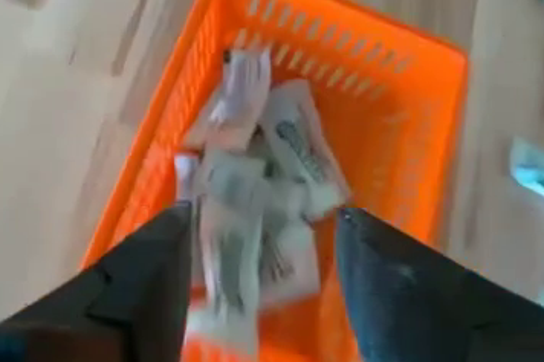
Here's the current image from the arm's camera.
Facing the same way as the lens, would the orange bin at pixel (384, 72) be off to your right or left?

right

To find the orange bin at pixel (384, 72) in a copy of this photo rotated 180 degrees, should you look on the left or right?

left

